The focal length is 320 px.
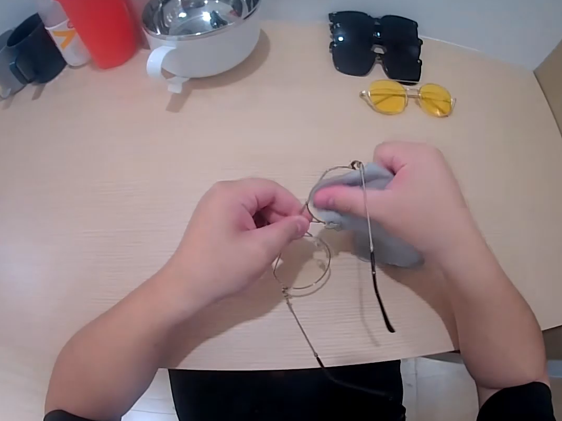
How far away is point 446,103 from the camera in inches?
16.11

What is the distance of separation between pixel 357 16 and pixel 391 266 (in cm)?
37.6

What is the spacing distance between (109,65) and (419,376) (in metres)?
1.295

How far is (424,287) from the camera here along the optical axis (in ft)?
1.074

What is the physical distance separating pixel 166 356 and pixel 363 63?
1.458 feet

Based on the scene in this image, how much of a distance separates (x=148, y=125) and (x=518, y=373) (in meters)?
0.519

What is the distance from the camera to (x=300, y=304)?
0.323 metres

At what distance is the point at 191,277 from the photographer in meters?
0.219

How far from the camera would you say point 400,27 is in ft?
1.435

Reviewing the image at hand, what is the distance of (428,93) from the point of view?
1.317ft

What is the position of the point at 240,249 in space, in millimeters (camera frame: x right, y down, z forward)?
(-28, 27, 221)

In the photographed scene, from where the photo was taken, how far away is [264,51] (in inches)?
16.94

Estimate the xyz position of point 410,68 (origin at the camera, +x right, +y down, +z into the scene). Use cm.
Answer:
(19.2, -22.3, 43.1)

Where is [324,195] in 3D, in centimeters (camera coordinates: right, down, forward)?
(3.4, -1.2, 25.5)

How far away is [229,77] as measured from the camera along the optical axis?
415mm

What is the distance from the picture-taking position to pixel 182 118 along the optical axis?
393 mm
